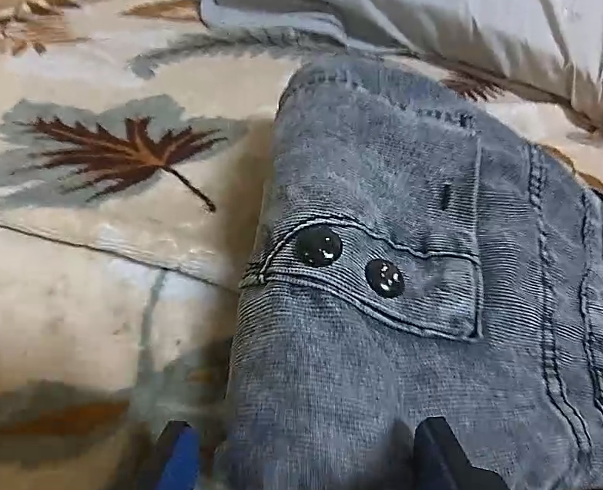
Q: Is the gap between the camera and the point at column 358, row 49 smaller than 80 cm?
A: yes
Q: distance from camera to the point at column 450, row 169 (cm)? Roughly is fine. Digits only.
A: 19
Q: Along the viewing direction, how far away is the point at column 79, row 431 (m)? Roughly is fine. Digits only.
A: 0.14
